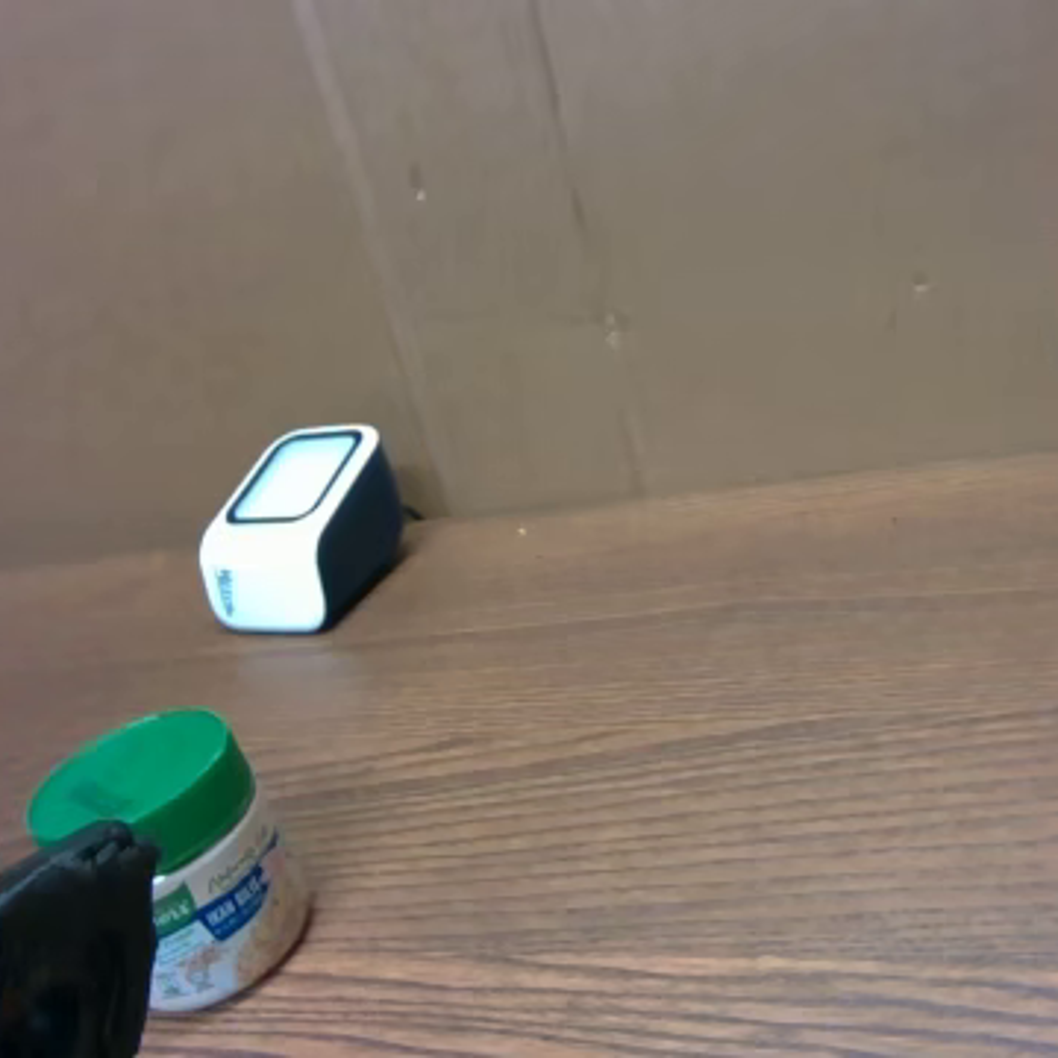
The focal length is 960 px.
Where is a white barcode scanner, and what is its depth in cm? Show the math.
Position in the image: (298, 548)
Endpoints: (207, 529), (401, 529)
Size in the image = 401 - 207 = 194 px
Physical size ≈ 11.6 cm
Depth = focal length · physical size / size in the image = 960 · 11.6 / 194 = 57.4 cm
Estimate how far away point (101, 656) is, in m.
0.605
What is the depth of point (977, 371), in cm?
58.5
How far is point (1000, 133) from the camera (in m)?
0.523
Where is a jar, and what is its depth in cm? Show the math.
Position in the image: (163, 777)
Endpoints: (102, 739), (260, 976)
Size in the image = √((260 - 102)² + (976 - 739)²) = 285 px
Physical size ≈ 10.0 cm
Depth = focal length · physical size / size in the image = 960 · 10.0 / 285 = 33.7 cm
